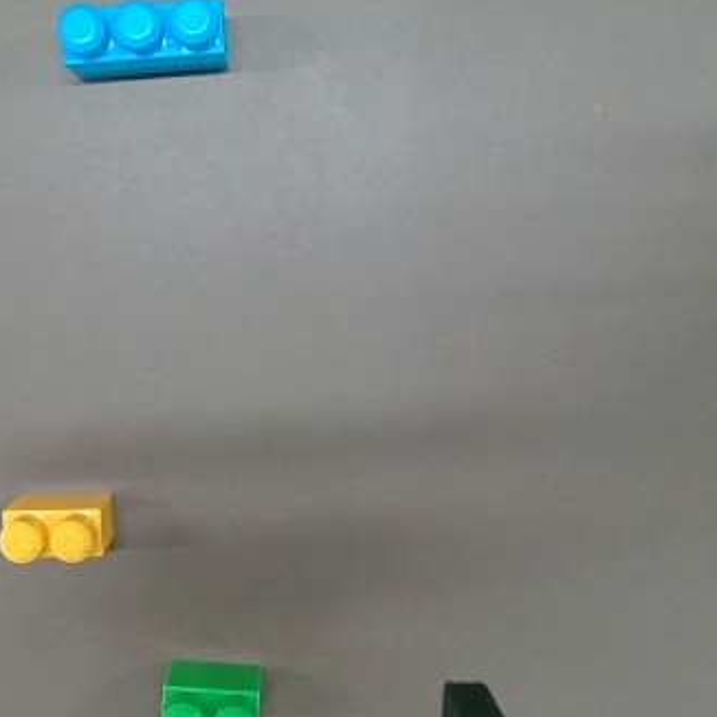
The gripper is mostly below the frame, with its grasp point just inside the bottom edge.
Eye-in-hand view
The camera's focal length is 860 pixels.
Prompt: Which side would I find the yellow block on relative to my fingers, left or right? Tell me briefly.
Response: Left, as far as I can tell.

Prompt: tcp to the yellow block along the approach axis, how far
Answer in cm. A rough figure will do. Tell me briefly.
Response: 35 centimeters.

